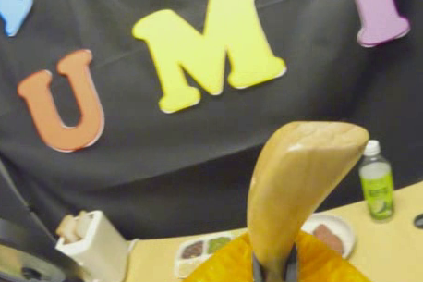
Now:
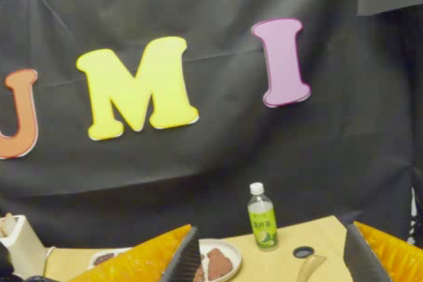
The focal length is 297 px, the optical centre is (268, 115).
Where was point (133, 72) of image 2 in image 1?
[200, 29]
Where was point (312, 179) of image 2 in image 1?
[422, 130]
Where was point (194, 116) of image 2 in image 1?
[280, 68]
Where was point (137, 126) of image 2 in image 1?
[215, 89]
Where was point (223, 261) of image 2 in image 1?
[333, 240]
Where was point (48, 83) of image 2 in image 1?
[105, 60]
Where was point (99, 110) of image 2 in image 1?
[168, 78]
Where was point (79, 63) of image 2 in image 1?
[136, 30]
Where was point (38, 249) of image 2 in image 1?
[118, 245]
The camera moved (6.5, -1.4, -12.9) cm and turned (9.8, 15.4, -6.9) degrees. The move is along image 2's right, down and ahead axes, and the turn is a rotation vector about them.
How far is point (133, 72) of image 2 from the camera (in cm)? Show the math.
In image 1: (200, 29)
Lens distortion: too large to triangulate
Depth ≈ 85.3 cm
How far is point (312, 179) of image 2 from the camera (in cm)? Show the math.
In image 1: (422, 130)
Lens distortion: too large to triangulate
Depth ≈ 102.8 cm
